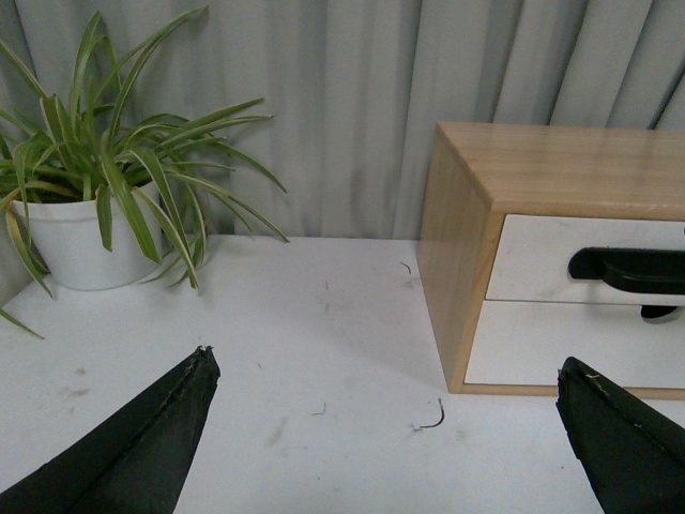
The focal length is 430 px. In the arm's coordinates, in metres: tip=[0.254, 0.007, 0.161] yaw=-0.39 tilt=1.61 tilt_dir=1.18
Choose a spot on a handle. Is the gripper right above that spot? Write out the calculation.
Handle: pixel (632, 270)
Where the gripper would land: below the image
Offset right in the image ≈ 0.219 m
Offset up in the image ≈ 0.207 m
Image right, in the arm's axes = (cos(yaw), sin(yaw)) = (cos(-0.39), sin(-0.39)) = (0.925, -0.380)
Image up, in the arm's axes = (-sin(yaw), cos(yaw)) = (0.380, 0.925)
Move = offset right × image right + offset up × image up = 0.219 × (0.925, -0.380) + 0.207 × (0.380, 0.925) = (0.281, 0.108) m
Goal = tip + move = (0.254, 0.007) + (0.281, 0.108) = (0.535, 0.115) m
Length of the move = √(0.281² + 0.108²) = 0.301 m
Lined up (within 0.02 m)? 0.301 ≥ 0.02, so no
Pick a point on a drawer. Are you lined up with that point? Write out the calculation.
Drawer: pixel (538, 245)
Where the gripper would land: below the image
Offset right in the image ≈ 0.150 m
Offset up in the image ≈ 0.225 m
Image right, in the arm's axes = (cos(yaw), sin(yaw)) = (cos(-0.39), sin(-0.39)) = (0.925, -0.380)
Image up, in the arm's axes = (-sin(yaw), cos(yaw)) = (0.380, 0.925)
Move = offset right × image right + offset up × image up = 0.150 × (0.925, -0.380) + 0.225 × (0.380, 0.925) = (0.224, 0.151) m
Goal = tip + move = (0.254, 0.007) + (0.224, 0.151) = (0.478, 0.158) m
Length of the move = √(0.224² + 0.151²) = 0.270 m
Lined up (within 0.02 m)? 0.270 ≥ 0.02, so no
